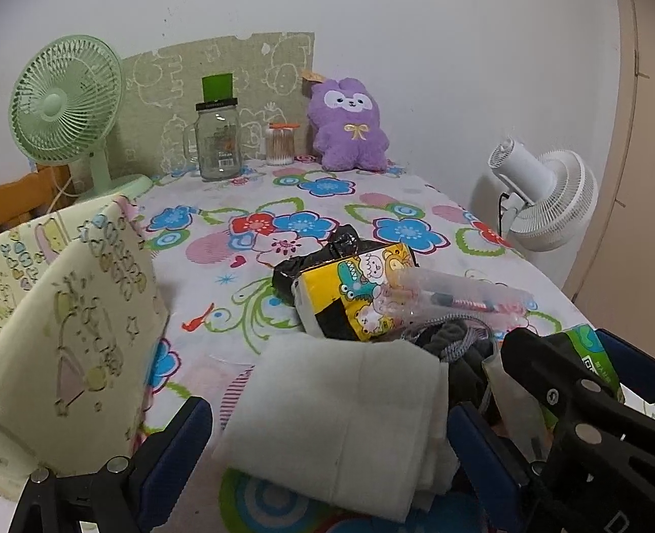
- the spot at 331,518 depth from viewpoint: 9.8 centimetres
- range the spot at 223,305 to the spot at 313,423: 13.1 centimetres
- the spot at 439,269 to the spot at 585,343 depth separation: 15.1 centimetres
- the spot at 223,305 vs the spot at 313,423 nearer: the spot at 313,423
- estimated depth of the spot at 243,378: 16.2 centimetres
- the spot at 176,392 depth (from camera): 15.0 centimetres
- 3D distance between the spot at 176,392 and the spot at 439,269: 22.3 centimetres
